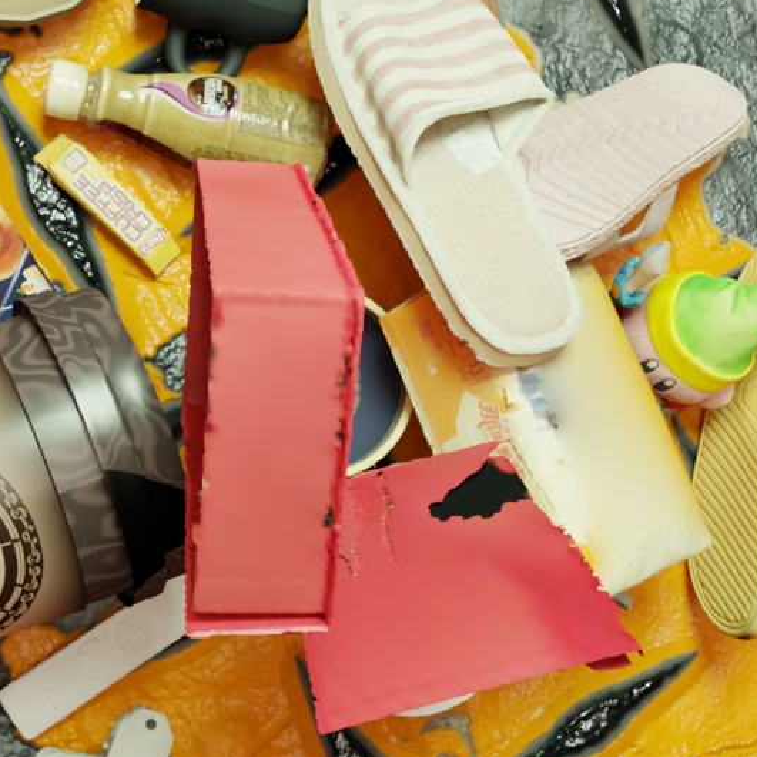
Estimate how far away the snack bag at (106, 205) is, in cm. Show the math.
Edge pixels: (47, 144), (172, 262)
True size ≈ 10.2 cm
Size in pixels = sqrt((172 - 47)^2 + (262 - 144)^2) = 172 px
Focal length ≈ 1310 px
Distance from the camera = focal length * true size / size in pixels = 1310 * 10.2 / 172 = 77.7 cm
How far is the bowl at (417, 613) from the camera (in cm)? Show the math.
Edge pixels: (303, 638), (521, 638)
True size ≈ 13.0 cm
Size in pixels = 521 - 303 = 218 px
Distance from the camera = focal length * true size / size in pixels = 1310 * 13.0 / 218 = 78.1 cm
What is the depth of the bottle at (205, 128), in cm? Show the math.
Edge pixels: (46, 91), (330, 139)
True size ≈ 16.9 cm
Size in pixels = sqrt((330 - 46)^2 + (139 - 91)^2) = 288 px
Distance from the camera = focal length * true size / size in pixels = 1310 * 16.9 / 288 = 76.9 cm
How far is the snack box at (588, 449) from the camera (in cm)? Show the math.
Edge pixels: (571, 274), (711, 539)
True size ≈ 17.4 cm
Size in pixels = sqrt((711 - 571)^2 + (539 - 274)^2) = 300 px
Distance from the camera = focal length * true size / size in pixels = 1310 * 17.4 / 300 = 76.0 cm
